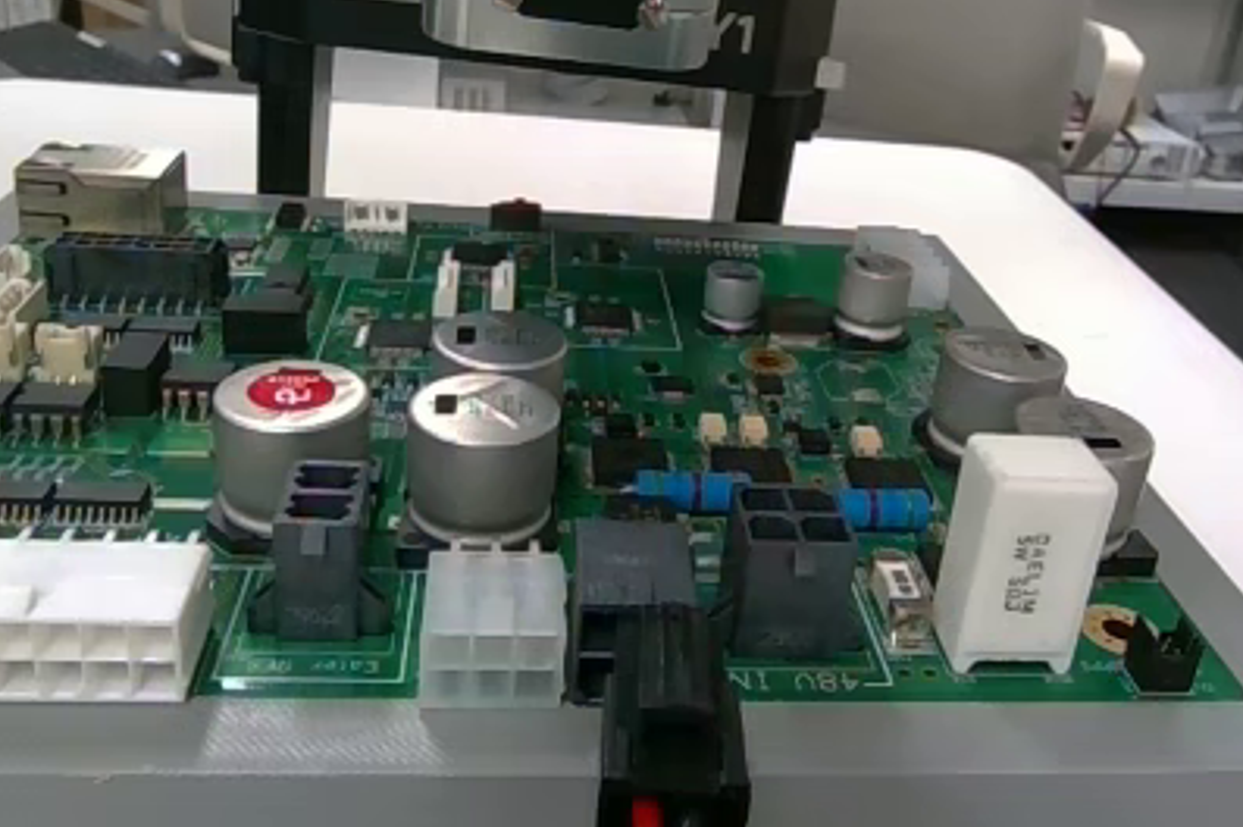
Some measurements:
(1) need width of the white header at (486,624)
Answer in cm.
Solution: 1.4cm
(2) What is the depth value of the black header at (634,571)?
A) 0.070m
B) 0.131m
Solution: B
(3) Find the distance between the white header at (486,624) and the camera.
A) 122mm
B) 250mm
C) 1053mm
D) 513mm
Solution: A
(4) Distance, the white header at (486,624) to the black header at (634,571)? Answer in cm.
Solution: 1.7cm
